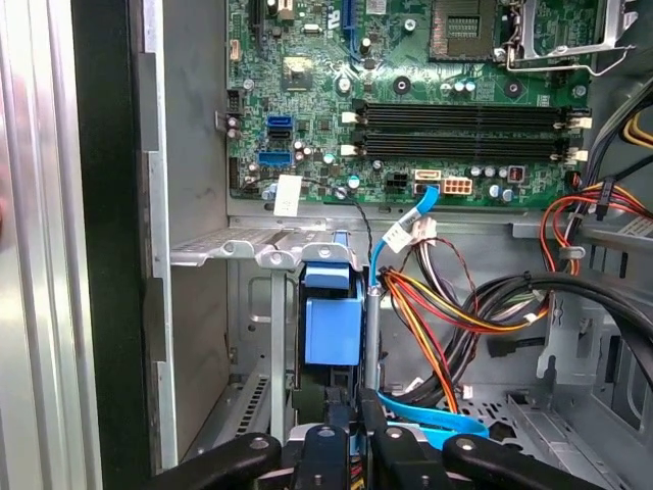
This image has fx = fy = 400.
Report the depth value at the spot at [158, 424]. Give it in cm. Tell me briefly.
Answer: Estimated at 15.3 cm.
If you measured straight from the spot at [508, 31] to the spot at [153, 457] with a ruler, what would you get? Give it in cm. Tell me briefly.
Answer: Estimated: 31.3 cm.
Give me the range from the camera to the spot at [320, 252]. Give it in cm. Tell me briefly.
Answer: Estimated at 15.1 cm.
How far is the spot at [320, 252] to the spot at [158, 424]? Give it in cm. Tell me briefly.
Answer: About 9.0 cm, straight-line.
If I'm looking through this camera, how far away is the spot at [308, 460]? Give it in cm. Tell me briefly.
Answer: Looks like 9.7 cm.
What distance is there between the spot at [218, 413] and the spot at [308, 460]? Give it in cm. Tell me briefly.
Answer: roughly 19.0 cm
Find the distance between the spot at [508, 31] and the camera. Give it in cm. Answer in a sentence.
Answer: It's about 26.5 cm away.
